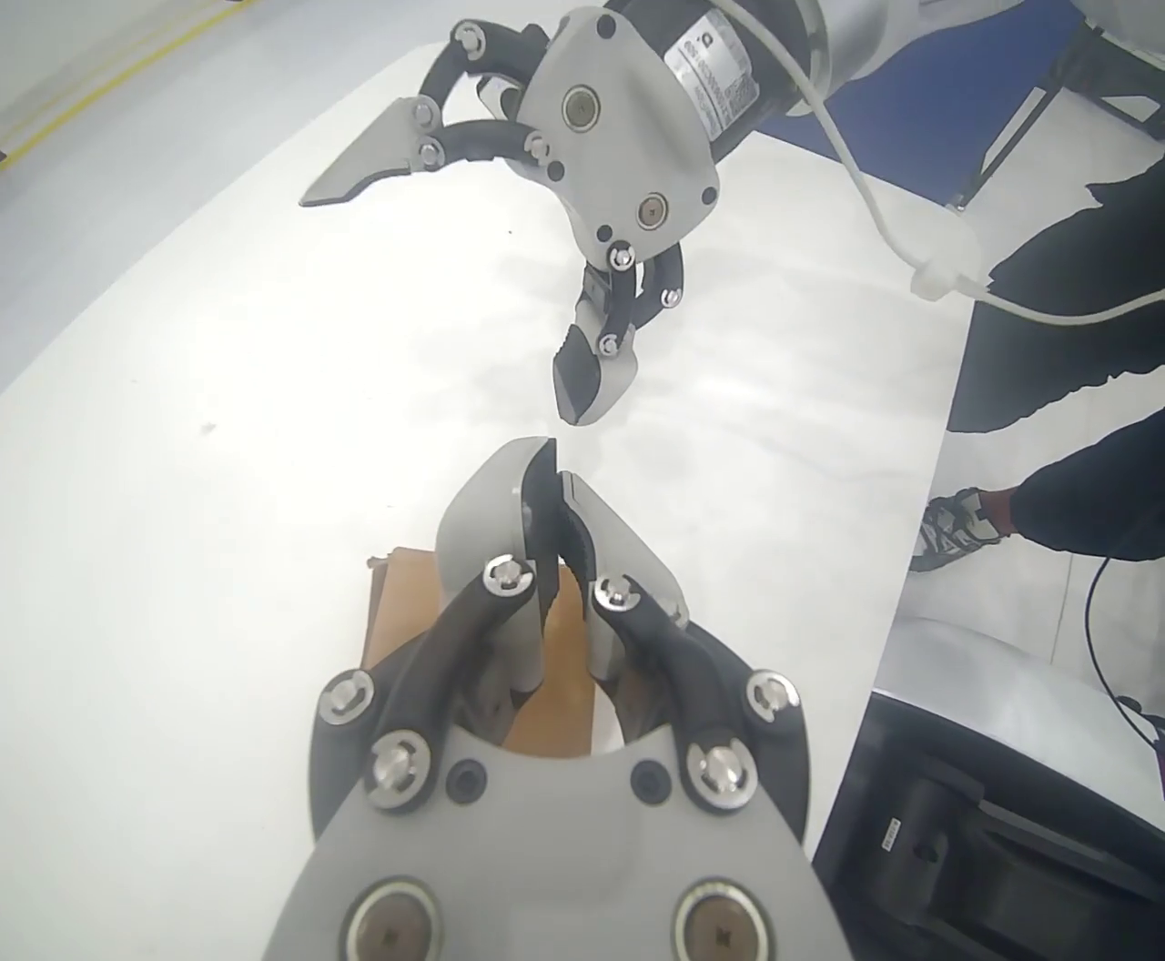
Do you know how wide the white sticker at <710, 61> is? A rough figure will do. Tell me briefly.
Maybe 21 mm.
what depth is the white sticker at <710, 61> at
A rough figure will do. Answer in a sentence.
I'd say 120 mm.
